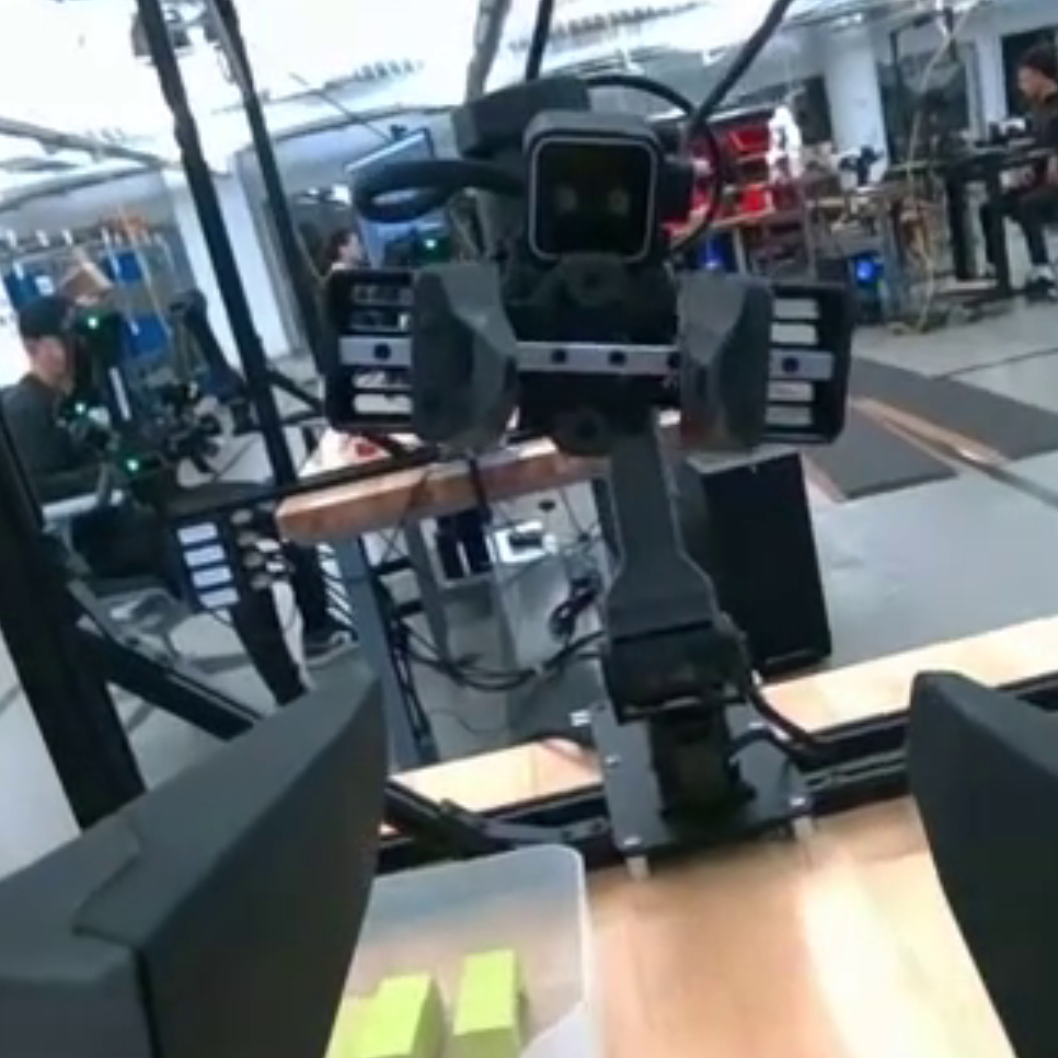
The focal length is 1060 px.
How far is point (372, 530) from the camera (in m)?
1.883
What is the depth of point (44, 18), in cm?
450.2
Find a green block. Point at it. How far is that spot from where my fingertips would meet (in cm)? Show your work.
Where the fingertips would meet: pixel (667, 706), depth ≈ 10.9 cm
Green block: pixel (405, 1020), depth ≈ 52.5 cm
Forward = object depth - fingertip depth = 52.5 - 10.9 = 41.6 cm
Right of the fingertips ≈ -9.0 cm
Down from the fingertips ≈ 22.8 cm
Straight-line distance = √(forward² + right² + down²) = √(41.6² + (-9.0)² + 22.8²) = 48.3 cm
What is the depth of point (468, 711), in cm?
242.6
